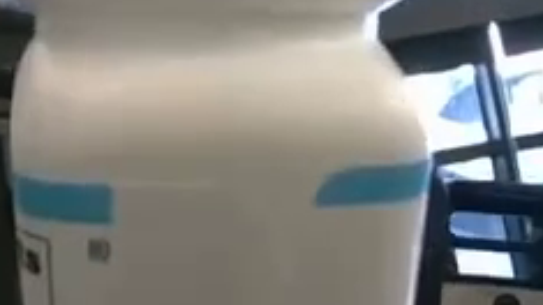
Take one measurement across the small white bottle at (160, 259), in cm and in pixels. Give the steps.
True size ≈ 3.9 cm
Endpoints: (23, 265), (416, 249)
Size in the image = √((416 - 23)² + (265 - 249)²) = 393 px
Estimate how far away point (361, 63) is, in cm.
6.9
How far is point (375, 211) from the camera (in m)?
0.069
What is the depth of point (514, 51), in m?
3.454
